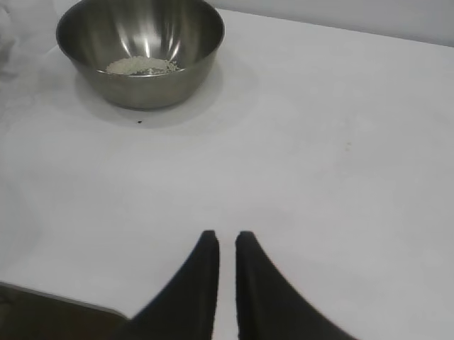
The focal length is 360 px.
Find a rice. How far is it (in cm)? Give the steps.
Pixel: (142, 65)
Opposite edges: (108, 66), (176, 64)
Span in the image = sqrt((176 - 108)**2 + (66 - 64)**2) = 68 px
True span ~ 9.9 cm
Distance from the camera = focal length * true span / span in the image = 360 * 9.9 / 68 = 52.4 cm
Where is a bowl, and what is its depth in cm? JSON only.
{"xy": [142, 88], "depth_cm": 42.7}
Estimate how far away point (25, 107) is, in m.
0.479
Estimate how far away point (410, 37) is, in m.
0.680
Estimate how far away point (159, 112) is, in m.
0.489
